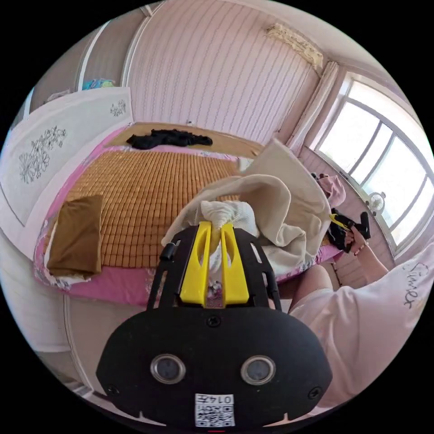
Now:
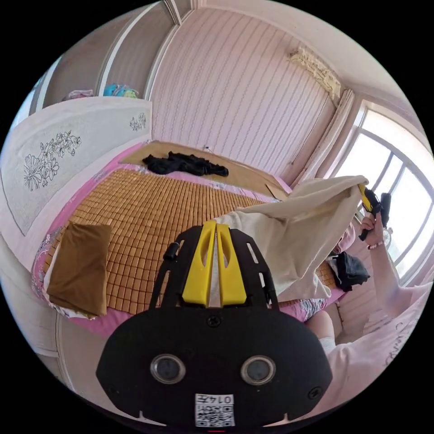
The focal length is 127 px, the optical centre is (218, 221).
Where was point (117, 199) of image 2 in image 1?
[106, 175]
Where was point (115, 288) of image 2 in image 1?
[109, 247]
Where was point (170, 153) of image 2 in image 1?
[153, 130]
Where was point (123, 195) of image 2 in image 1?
[111, 172]
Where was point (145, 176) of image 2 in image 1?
[130, 153]
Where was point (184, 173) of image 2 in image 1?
[168, 145]
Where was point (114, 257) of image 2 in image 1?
[106, 221]
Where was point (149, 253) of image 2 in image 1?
[139, 212]
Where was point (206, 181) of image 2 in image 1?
[190, 150]
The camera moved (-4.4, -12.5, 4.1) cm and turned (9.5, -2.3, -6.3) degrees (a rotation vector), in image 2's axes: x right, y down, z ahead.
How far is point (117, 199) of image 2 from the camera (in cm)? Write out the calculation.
In image 1: (106, 175)
Lens distortion: too large to triangulate
Depth by eye ≈ 61.1 cm
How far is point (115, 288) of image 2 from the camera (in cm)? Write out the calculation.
In image 1: (109, 247)
Lens distortion: too large to triangulate
Depth by eye ≈ 32.9 cm
